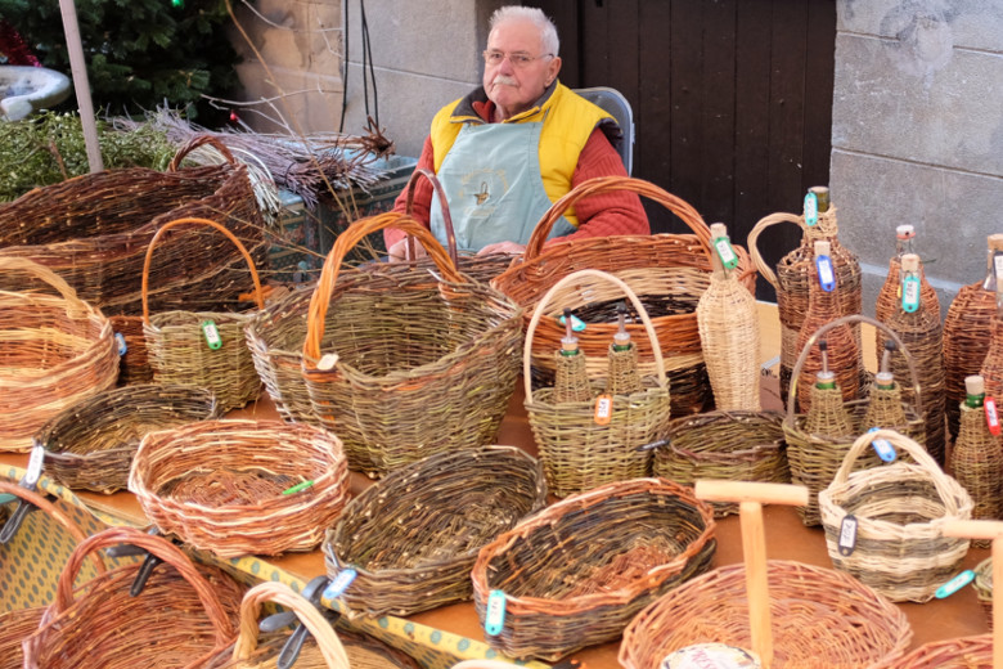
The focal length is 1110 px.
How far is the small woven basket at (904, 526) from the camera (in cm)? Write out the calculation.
Opposite edges: (834, 474), (962, 562)
True size ≈ 21.9 cm
Size in pixels = √((962 − 834)² + (562 − 474)²) = 155 px
Depth = focal length × true size ÷ size in pixels = 1110 × 21.9 ÷ 155 = 156.8 cm
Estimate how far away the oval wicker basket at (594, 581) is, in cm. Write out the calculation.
Opposite edges: (477, 613), (715, 523)
True size ≈ 40.2 cm
Size in pixels = √((715 − 477)² + (613 − 523)²) = 254 px
Depth = focal length × true size ÷ size in pixels = 1110 × 40.2 ÷ 254 = 175.7 cm
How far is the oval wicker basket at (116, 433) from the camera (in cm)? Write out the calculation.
Opposite edges: (70, 489), (198, 388)
True size ≈ 33.7 cm
Size in pixels = √((198 − 70)² + (489 − 388)²) = 163 px
Depth = focal length × true size ÷ size in pixels = 1110 × 33.7 ÷ 163 = 229.5 cm
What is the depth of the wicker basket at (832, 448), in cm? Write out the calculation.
Opposite edges: (821, 326), (821, 524)
True size ≈ 30.6 cm
Size in pixels = 524 − 326 = 198 px
Depth = focal length × true size ÷ size in pixels = 1110 × 30.6 ÷ 198 = 171.5 cm
